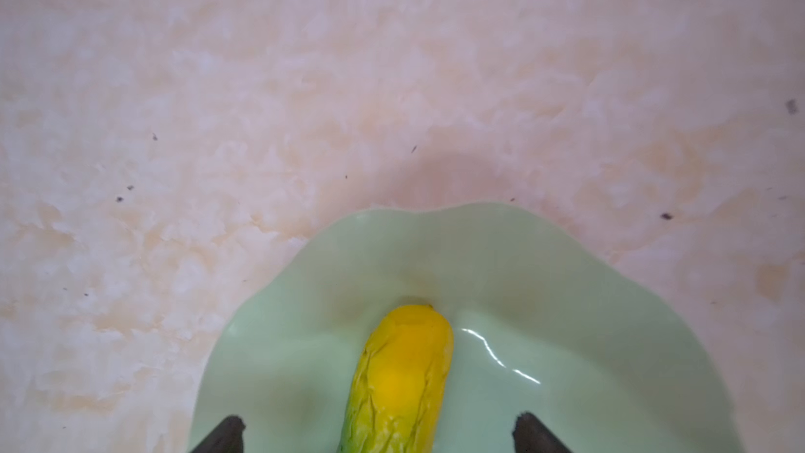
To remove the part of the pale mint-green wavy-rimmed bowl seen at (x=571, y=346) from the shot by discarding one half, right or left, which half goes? right
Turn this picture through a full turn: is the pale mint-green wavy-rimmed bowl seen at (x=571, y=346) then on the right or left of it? right
